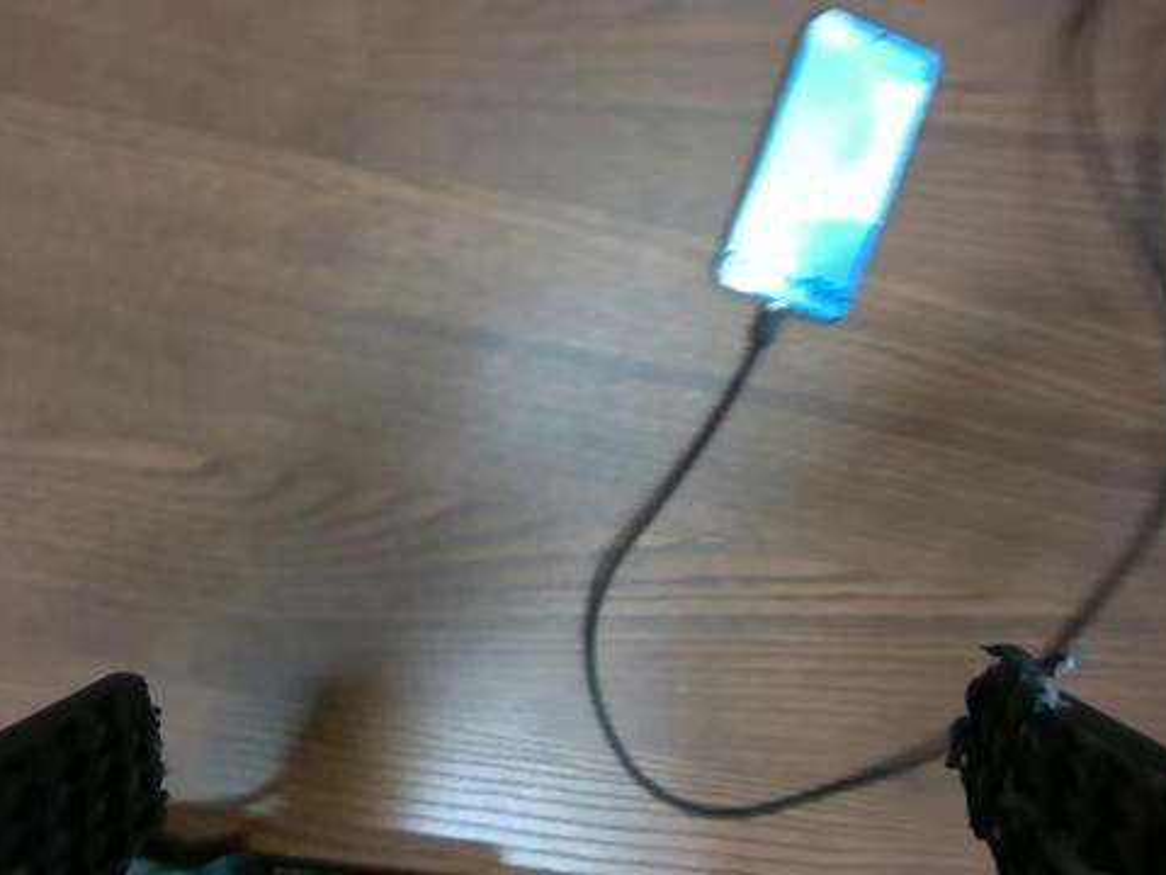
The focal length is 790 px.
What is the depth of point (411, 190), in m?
0.41
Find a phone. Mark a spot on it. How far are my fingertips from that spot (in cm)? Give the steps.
Where the fingertips would meet: at (530, 719), depth ~ 9.5 cm
Phone: at (863, 76), depth ~ 42.3 cm
Ahead = object depth - fingertip depth = 42.3 - 9.5 = 32.8 cm
Right of the fingertips ~ 17.6 cm
Down from the fingertips ~ -22.9 cm
Total distance = sqrt(ahead**2 + right**2 + down**2) = sqrt(32.8**2 + 17.6**2 + (-22.9)**2) = 43.7 cm
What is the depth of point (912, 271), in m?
0.44
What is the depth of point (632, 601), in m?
0.43
